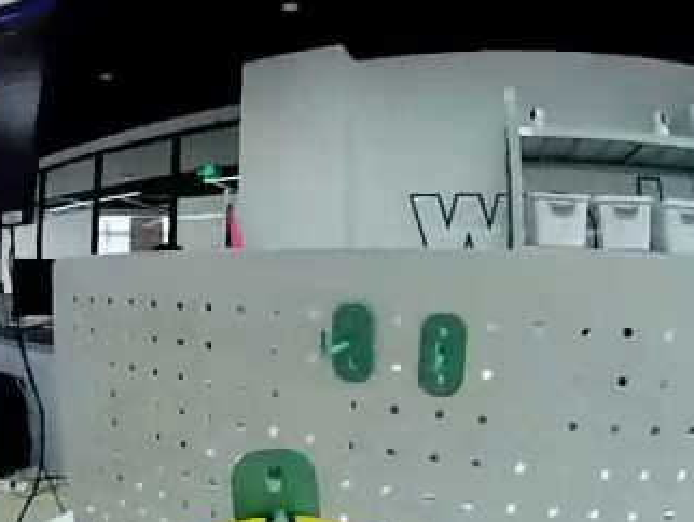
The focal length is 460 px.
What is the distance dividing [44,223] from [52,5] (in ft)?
16.124

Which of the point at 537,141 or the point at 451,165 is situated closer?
the point at 537,141

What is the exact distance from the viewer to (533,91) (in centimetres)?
257.1

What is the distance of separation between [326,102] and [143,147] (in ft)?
7.012

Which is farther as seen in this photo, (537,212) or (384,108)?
(384,108)

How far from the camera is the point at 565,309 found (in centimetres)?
21.9

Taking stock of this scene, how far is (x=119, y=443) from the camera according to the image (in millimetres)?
323

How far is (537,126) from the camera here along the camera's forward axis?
202.3cm

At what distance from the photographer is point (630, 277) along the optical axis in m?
0.207

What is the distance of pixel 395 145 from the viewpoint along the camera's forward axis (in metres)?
2.818

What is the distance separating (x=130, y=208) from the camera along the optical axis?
13.373 feet

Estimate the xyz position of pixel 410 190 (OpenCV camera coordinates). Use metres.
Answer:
(0.399, -0.434, 2.789)

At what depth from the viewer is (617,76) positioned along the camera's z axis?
7.832ft

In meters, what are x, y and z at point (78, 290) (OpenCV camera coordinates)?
(-0.231, 0.022, 0.346)

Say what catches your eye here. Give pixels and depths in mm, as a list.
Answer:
- white pegboard [634,488]: 196 mm

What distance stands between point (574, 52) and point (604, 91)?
31.6 centimetres

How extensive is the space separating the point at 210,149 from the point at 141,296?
3787 millimetres

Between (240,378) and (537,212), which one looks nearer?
(240,378)
